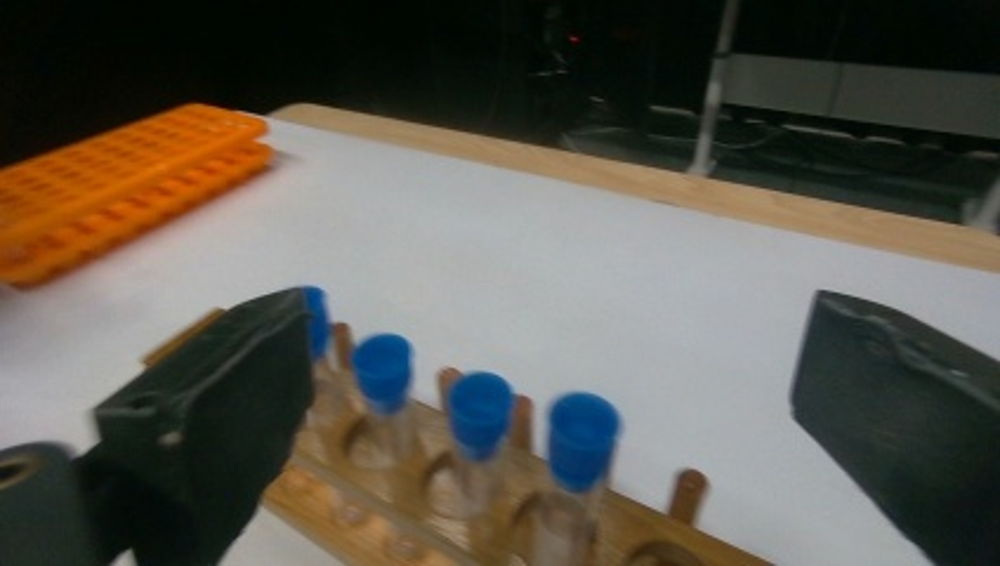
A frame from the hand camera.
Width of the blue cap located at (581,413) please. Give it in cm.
1.3
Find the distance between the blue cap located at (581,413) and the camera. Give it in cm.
11.7
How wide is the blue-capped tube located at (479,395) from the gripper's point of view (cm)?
1.2
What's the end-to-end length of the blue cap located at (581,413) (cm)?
2.1
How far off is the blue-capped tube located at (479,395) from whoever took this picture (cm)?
12.7
